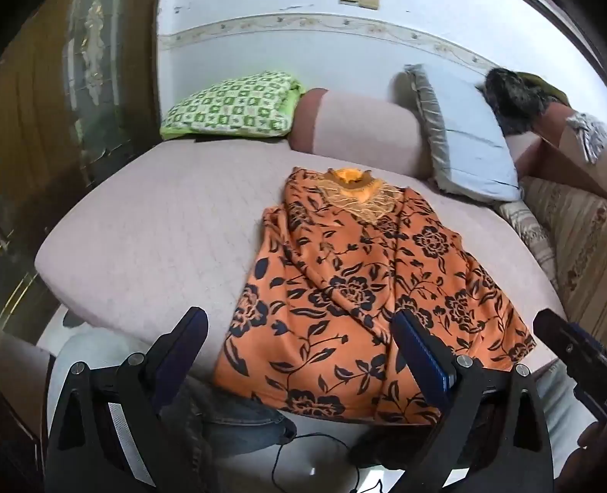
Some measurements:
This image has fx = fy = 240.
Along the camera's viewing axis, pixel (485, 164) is 55.5 centimetres out.
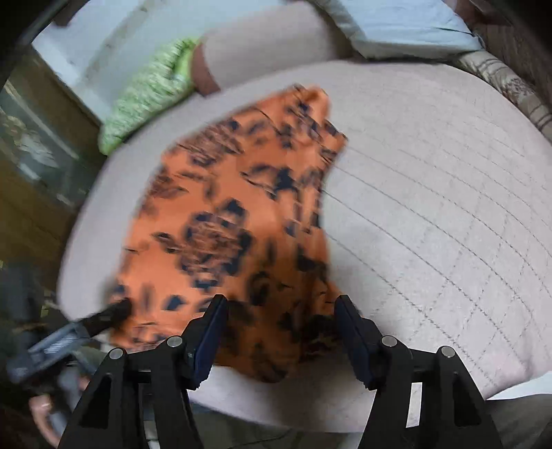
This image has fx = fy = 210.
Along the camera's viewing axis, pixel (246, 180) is 18.0 centimetres out.
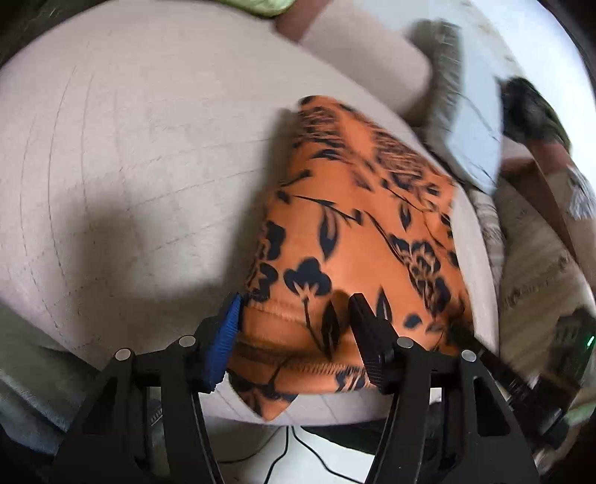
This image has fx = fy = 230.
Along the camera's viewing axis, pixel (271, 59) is 31.4 centimetres out.
